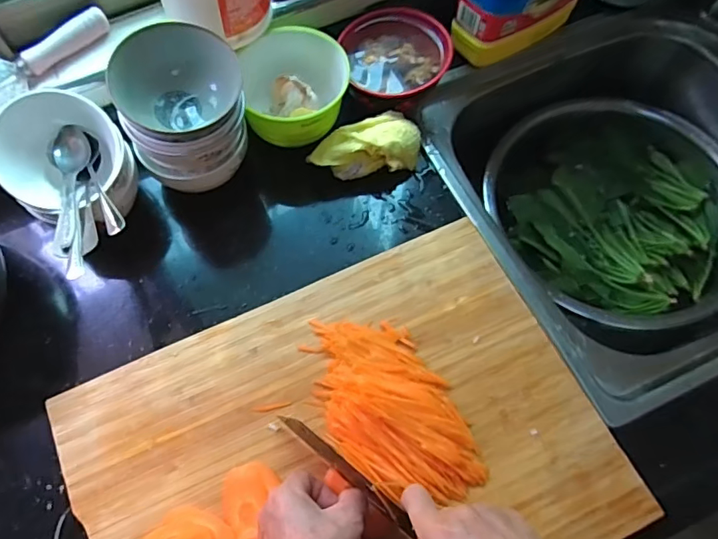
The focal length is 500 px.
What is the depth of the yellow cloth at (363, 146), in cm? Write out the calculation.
Edges: (306, 157), (421, 139)
Actual size ~ 12.4 cm
Size in the image = sqrt((421 - 306)**2 + (157 - 139)**2) = 116 px
Depth = focal length * actual size / size in the image = 500 * 12.4 / 116 = 53.4 cm
